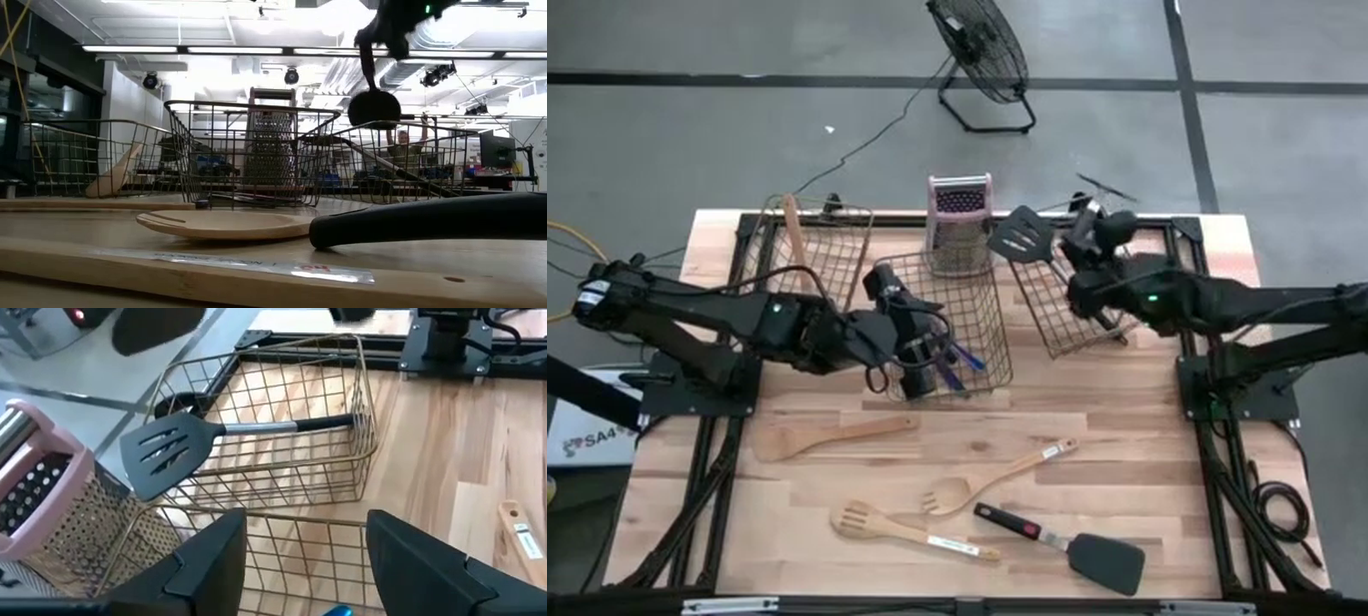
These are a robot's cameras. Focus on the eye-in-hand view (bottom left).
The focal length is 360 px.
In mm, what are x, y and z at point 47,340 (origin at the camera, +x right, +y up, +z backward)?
(-2019, 1085, -3198)

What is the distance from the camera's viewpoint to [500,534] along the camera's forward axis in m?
0.397

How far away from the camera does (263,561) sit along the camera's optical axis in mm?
442

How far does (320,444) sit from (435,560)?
1.562ft

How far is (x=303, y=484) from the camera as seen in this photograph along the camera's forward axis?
0.504 meters

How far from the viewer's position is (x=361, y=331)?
703 mm

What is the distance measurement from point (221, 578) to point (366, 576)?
35.8cm

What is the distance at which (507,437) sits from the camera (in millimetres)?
479

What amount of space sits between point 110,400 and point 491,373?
2298mm

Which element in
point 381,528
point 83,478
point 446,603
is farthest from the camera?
point 83,478

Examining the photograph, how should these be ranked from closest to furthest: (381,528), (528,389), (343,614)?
(381,528)
(343,614)
(528,389)

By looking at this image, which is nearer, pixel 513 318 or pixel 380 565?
pixel 380 565

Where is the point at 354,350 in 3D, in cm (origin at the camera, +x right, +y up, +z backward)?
(14.9, 20.4, -65.9)

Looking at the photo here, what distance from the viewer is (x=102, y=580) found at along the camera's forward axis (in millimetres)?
341

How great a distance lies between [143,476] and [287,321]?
0.525 metres

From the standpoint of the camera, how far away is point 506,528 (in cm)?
39.6

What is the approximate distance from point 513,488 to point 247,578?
340 millimetres

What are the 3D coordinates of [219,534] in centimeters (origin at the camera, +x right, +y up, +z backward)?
(-1.3, -1.8, -8.7)

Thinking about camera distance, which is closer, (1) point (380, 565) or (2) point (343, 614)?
(1) point (380, 565)

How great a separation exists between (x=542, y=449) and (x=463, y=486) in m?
0.117

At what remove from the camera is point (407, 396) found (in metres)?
0.569

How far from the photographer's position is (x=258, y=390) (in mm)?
666

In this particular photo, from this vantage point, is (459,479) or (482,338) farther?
(482,338)
